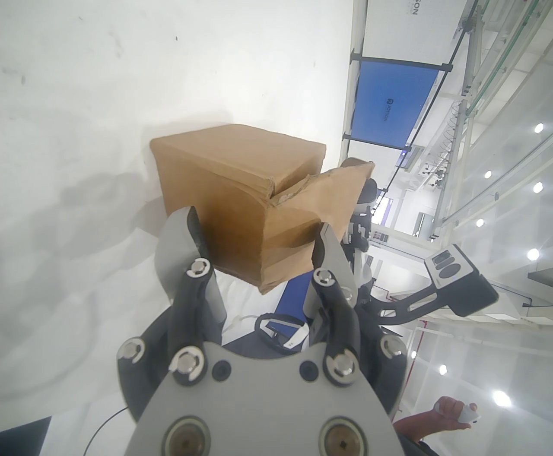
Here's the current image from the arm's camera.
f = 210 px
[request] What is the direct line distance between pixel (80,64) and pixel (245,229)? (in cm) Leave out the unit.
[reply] 9.9
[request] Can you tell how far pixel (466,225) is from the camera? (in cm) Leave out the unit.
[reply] 584.3
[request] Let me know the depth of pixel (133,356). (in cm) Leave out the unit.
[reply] 6.4
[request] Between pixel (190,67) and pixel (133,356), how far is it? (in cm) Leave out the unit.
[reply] 14.9
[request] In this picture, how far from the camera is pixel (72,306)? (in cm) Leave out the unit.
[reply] 10.6
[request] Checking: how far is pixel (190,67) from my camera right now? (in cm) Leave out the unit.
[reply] 12.0
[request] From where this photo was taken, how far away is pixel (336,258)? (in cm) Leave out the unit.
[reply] 10.6
